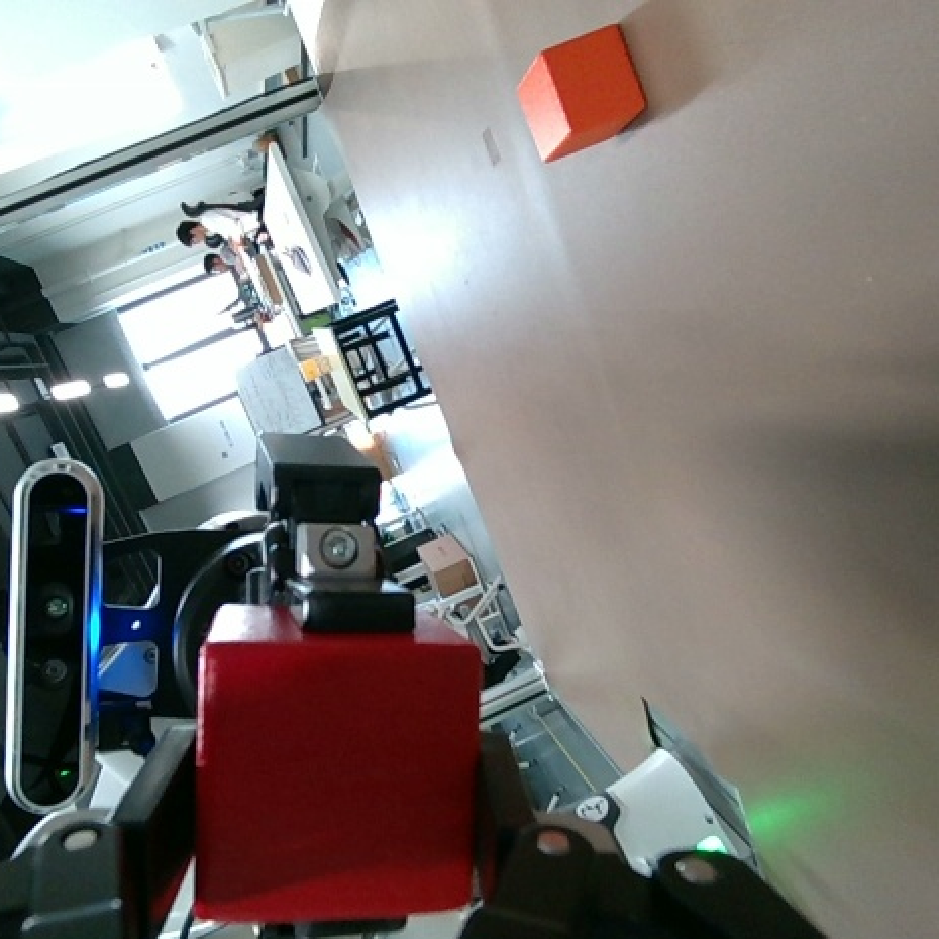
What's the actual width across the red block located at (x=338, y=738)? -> 5 cm.
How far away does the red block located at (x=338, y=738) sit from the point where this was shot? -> 14 cm.
